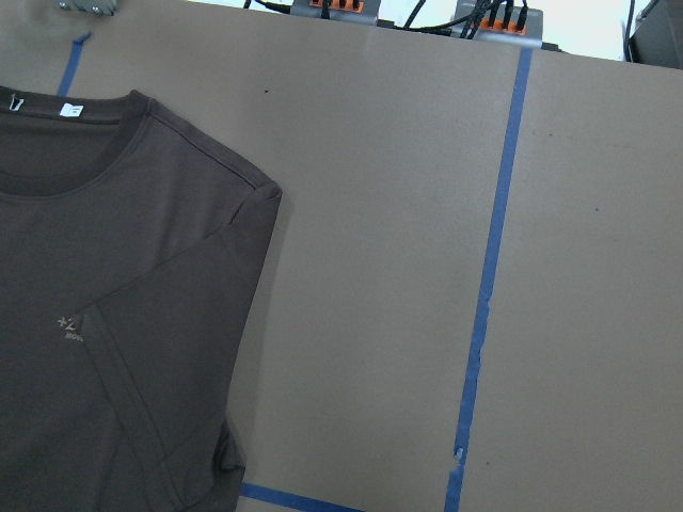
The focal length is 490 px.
Tell me how far into the scene point (279, 384) sits, measured from the camera.
[1] 23 cm [2] 38 cm
[2] 38 cm
Estimate the distance between the camera and point (499, 402).
[1] 37 cm [2] 72 cm
[1] 37 cm
What's the length of the vector from point (398, 173) to point (378, 110)?
[1] 3 cm [2] 6 cm [3] 9 cm [4] 4 cm
[2] 6 cm
Who is nearer to the camera, point (522, 495) or point (398, 173)?
[1] point (522, 495) [2] point (398, 173)
[1] point (522, 495)
